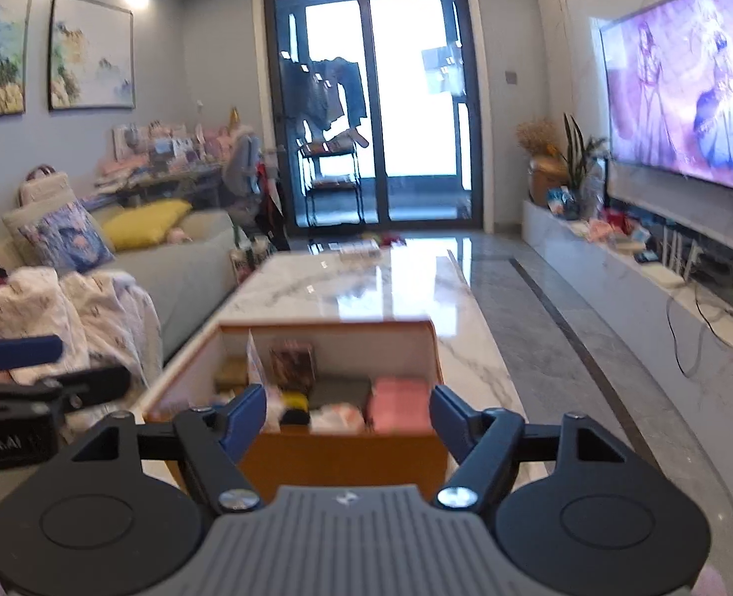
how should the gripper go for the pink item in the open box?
From above, with a gentle grip.
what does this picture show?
A gripper's view of an open box of small items on a marble-look table in a living room.
Is the yellow cushion at (x=149, y=223) less than 0.65 m out from the lens?
no
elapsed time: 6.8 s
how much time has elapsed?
6.8 s
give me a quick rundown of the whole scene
It's a living room with a sofa on the left, a TV on the right wall and glass doors at the far end. An open box of assorted items sits on a marble-look table in the middle. Black and grey gripper parts fill the bottom of the view.
